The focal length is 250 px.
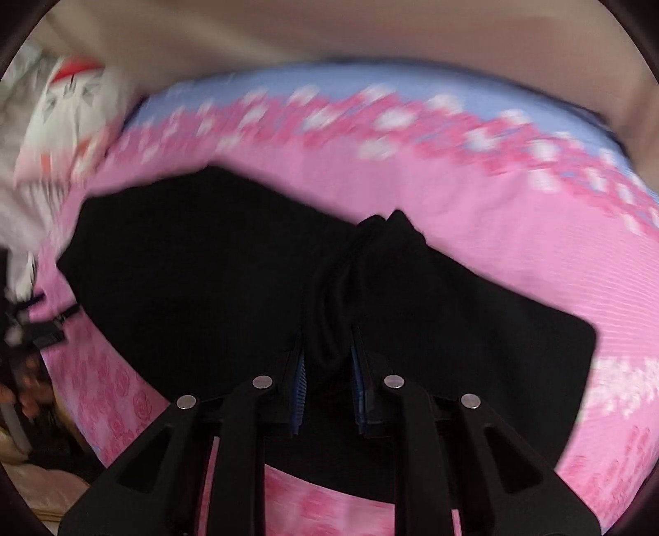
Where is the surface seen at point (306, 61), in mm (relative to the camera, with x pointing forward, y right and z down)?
(326, -43, -360)

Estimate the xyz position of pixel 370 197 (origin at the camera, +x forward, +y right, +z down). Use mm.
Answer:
(229, 38, -67)

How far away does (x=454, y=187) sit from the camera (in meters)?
0.217

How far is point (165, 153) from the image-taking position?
330 millimetres

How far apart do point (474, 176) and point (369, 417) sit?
9.78 inches

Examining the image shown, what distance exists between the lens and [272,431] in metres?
0.064

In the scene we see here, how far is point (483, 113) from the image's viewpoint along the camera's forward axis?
0.247 meters

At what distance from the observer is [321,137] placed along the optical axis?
27.0cm

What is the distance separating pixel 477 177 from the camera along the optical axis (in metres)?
0.217

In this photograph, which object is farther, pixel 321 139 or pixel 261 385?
pixel 321 139

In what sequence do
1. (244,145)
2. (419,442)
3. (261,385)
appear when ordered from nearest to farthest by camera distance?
(419,442) < (261,385) < (244,145)

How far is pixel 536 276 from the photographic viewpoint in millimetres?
175

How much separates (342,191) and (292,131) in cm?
12.6

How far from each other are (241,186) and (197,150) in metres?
0.148

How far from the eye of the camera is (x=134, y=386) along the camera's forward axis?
0.185m

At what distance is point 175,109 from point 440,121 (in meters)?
0.530

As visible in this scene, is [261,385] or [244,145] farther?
[244,145]

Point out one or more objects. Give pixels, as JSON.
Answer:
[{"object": "black pants", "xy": [197, 280]}]
